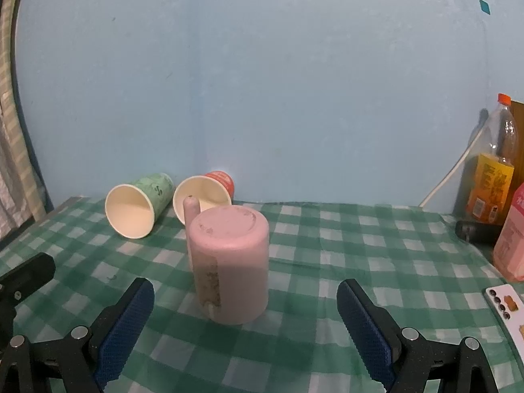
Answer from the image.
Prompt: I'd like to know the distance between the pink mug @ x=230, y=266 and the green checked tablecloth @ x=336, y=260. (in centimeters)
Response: The segment joining the pink mug @ x=230, y=266 and the green checked tablecloth @ x=336, y=260 has a length of 17.1cm.

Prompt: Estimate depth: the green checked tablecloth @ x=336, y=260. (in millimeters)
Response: From the lens, the green checked tablecloth @ x=336, y=260 is about 299mm away.

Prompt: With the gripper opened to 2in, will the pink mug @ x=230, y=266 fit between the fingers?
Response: nope

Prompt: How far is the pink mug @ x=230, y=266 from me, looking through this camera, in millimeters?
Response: The estimated depth of the pink mug @ x=230, y=266 from the camera is 187mm.

